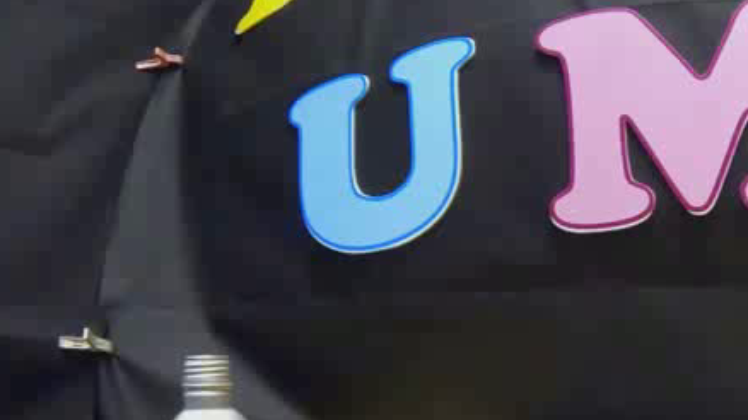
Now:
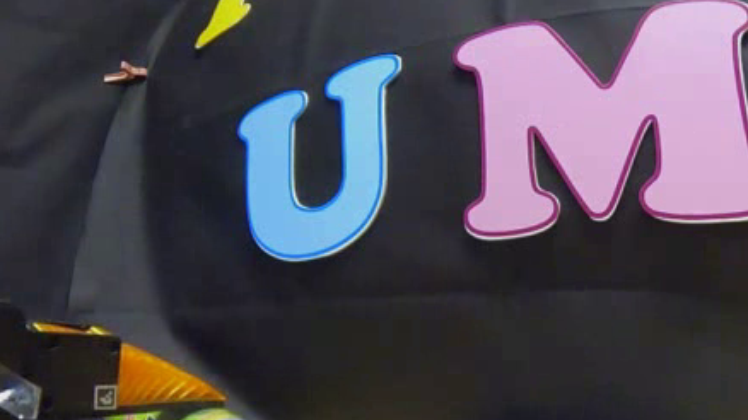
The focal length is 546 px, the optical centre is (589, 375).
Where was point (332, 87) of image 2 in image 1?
[397, 71]
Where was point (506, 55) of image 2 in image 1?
[592, 41]
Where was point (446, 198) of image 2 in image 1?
[528, 188]
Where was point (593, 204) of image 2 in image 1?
[691, 197]
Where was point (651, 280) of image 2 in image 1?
[745, 278]
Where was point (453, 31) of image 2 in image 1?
[531, 16]
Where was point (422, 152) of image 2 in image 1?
[500, 140]
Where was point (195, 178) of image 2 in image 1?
[239, 167]
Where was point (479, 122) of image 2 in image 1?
[565, 108]
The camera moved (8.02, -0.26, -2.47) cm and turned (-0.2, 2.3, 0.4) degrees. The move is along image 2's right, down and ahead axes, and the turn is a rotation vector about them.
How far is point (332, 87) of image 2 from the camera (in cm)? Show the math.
Match in image 1: (397, 71)
Lens distortion: too large to triangulate
Depth by eye ≈ 67.7 cm
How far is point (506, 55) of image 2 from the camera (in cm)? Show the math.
Match in image 1: (592, 41)
Lens distortion: too large to triangulate
Depth by eye ≈ 57.7 cm
